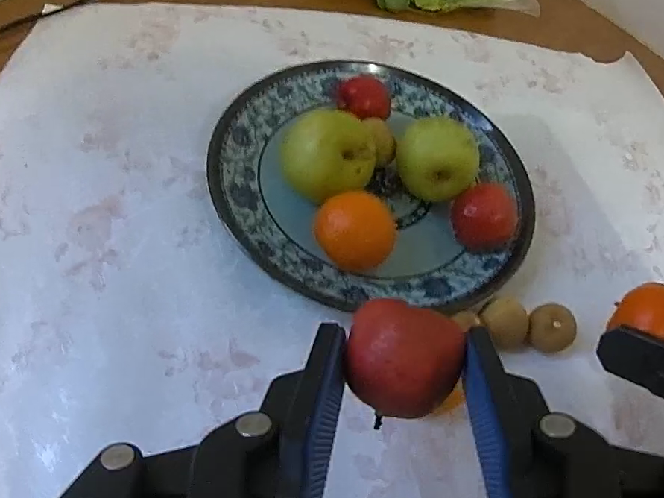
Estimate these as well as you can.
**Would the cloth @ (46,309) sit on the right once the photo is rotated through 180 degrees?**
Yes.

**Should the camera swing left or right to bring the cloth @ (46,309) toward the centre of the view?**
Left.

